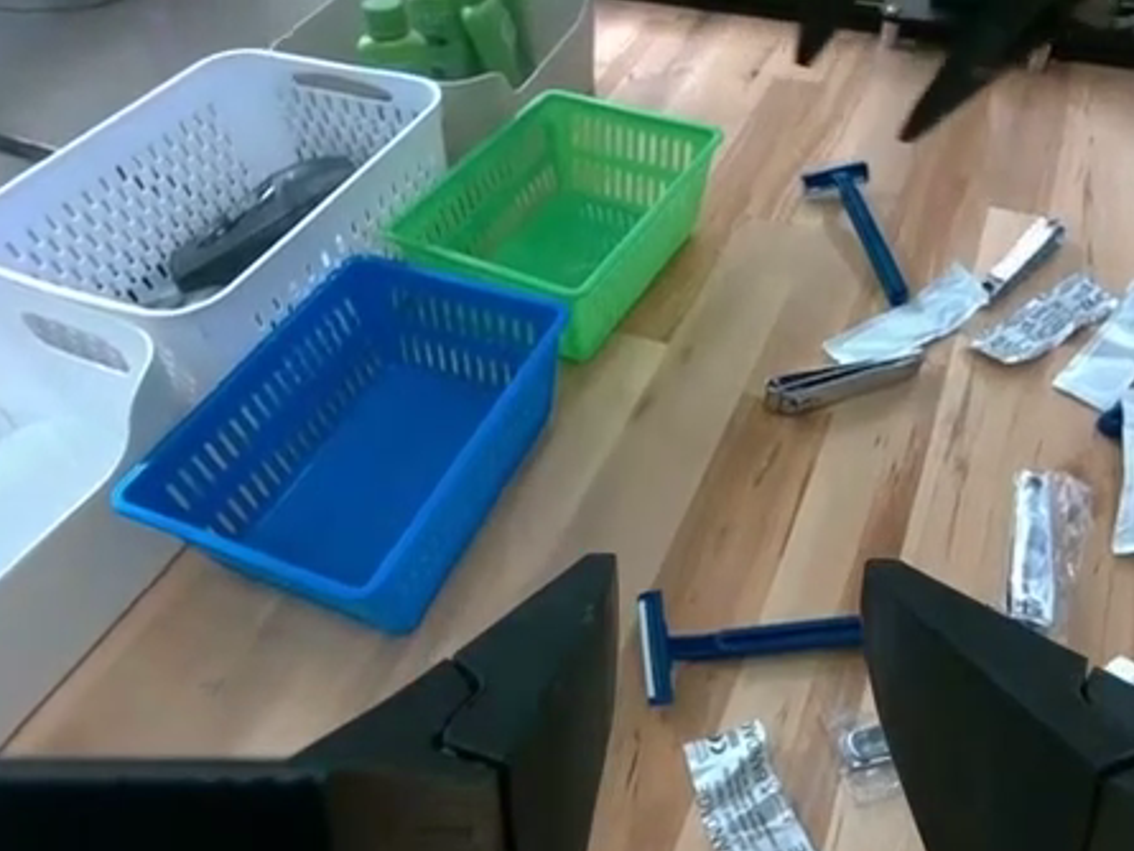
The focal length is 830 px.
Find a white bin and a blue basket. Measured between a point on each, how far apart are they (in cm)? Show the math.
White bin: at (11, 396), depth ≈ 37.2 cm
Blue basket: at (330, 472), depth ≈ 36.1 cm
Difference across the image ≈ 15.5 cm
Depth difference = 37.2 − 36.1 = 1.1 cm
Total distance = √(difference across the image² + depth difference²) = √(15.5² + 1.1²) = 15.5 cm
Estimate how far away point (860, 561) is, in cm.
32.9
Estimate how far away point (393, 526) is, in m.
0.343
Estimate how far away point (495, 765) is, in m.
0.058
